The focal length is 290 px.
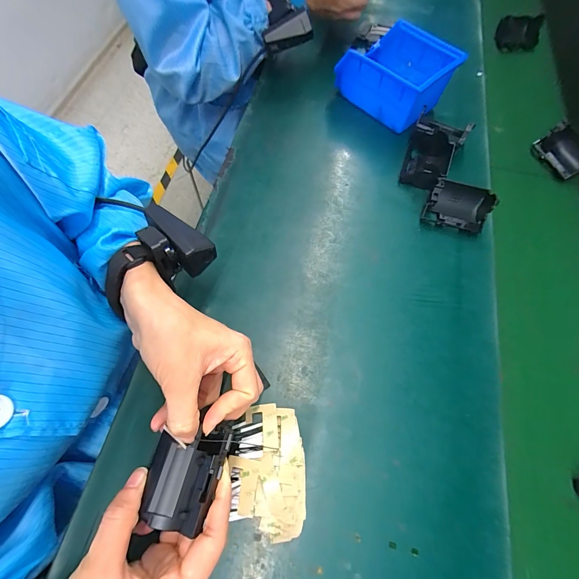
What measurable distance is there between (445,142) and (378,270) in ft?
0.678

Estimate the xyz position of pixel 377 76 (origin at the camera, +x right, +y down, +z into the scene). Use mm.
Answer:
(115, -279, 382)

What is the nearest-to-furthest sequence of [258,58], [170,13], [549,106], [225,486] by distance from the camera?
[225,486]
[170,13]
[258,58]
[549,106]

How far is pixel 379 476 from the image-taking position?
26.2cm

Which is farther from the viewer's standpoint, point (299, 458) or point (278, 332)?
point (278, 332)

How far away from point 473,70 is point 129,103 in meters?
1.699

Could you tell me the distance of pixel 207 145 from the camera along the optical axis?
616 mm

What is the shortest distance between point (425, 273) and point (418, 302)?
0.039m

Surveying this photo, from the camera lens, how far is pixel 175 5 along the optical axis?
374mm

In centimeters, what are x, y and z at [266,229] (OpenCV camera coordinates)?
(-2.8, -7.4, 36.4)

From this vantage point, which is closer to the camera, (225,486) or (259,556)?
(225,486)

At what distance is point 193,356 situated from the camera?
204mm

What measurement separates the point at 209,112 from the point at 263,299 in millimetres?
448

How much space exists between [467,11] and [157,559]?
919 mm

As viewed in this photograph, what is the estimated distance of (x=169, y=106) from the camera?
59.2cm

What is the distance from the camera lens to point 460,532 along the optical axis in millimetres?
244

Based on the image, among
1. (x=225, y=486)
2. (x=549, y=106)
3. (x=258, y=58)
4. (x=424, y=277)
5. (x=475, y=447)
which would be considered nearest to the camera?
(x=225, y=486)

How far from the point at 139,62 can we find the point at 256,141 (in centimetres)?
41.0

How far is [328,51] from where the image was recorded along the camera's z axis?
0.495 m

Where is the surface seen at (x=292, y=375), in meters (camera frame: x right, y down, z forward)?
(0.003, 0.086, 0.293)

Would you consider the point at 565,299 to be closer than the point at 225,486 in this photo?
No

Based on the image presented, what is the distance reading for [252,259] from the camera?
1.129ft

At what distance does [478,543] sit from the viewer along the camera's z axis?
24.2cm
